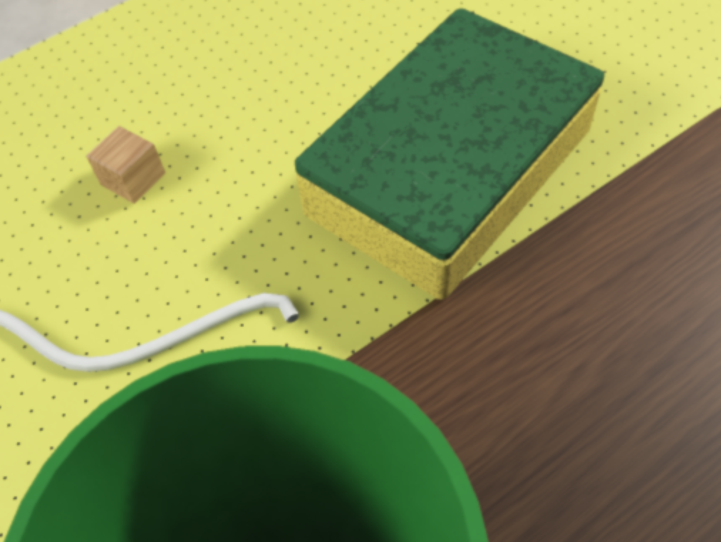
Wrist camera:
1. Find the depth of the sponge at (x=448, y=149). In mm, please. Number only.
272
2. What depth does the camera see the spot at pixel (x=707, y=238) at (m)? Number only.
0.28
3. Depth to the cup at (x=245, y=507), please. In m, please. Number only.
0.20
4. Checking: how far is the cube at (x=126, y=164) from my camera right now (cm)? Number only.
30
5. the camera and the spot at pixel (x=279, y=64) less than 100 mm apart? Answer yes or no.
No
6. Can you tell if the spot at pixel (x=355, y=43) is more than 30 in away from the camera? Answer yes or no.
No
